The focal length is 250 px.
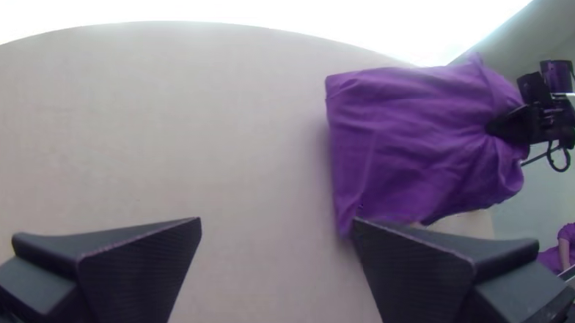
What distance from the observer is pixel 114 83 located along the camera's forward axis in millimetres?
230

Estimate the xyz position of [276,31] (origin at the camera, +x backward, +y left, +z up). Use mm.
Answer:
(-381, 17, 215)

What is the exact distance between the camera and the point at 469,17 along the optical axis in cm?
59.6

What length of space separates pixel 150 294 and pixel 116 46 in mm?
313

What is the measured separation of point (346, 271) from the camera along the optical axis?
28.3cm

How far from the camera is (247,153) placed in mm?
279

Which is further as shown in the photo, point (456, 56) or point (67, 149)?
point (456, 56)

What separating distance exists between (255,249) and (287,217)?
5.2cm

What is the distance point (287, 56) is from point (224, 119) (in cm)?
16.3

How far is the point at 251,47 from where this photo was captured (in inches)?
13.50

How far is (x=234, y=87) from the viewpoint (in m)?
0.302

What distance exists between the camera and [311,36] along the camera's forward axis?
1.382 feet

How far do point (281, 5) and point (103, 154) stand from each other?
451 mm

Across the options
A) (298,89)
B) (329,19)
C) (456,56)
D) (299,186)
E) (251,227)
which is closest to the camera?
(251,227)

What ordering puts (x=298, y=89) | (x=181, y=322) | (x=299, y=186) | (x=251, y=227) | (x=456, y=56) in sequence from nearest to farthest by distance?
(x=181, y=322), (x=251, y=227), (x=299, y=186), (x=298, y=89), (x=456, y=56)

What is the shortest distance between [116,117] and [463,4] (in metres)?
0.911

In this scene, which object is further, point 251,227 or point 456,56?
point 456,56

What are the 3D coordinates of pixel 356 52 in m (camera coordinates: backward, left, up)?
(-0.473, -0.143, 0.223)

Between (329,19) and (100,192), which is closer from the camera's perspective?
(100,192)

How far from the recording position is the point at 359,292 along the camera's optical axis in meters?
0.280

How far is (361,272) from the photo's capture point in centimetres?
29.2

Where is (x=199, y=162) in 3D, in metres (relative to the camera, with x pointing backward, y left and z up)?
(-0.248, 0.090, -0.002)

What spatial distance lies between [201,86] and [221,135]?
0.069 m
